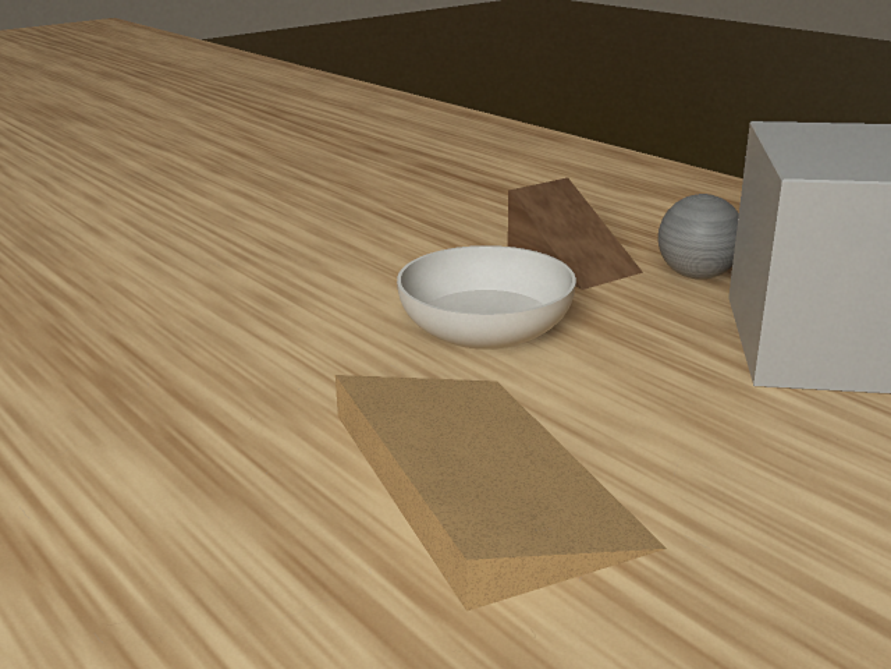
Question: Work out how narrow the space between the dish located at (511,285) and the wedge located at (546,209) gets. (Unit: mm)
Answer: 28 millimetres

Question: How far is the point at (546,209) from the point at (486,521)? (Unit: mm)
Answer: 260 millimetres

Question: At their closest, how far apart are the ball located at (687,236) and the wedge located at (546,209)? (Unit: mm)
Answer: 13 millimetres

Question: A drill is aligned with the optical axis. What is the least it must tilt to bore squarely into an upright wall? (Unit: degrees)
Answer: 26 deg

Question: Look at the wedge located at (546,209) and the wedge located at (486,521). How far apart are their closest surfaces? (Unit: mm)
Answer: 105 millimetres

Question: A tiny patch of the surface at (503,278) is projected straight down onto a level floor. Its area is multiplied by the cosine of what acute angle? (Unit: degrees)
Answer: 54 deg

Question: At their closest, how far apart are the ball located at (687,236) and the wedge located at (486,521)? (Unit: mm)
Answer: 134 millimetres

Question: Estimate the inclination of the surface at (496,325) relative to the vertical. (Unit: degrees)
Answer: 10 deg

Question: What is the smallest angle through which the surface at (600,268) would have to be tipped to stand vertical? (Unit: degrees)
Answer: 61 deg

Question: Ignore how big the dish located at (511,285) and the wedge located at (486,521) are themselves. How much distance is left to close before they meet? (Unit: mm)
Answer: 20 millimetres

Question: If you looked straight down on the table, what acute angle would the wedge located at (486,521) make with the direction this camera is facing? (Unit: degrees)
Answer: 23 deg

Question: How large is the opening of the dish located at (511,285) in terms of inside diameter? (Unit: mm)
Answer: 77 millimetres

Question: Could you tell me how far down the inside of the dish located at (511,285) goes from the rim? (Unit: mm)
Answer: 19 millimetres

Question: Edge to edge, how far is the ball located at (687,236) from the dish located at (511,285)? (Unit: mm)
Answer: 62 millimetres

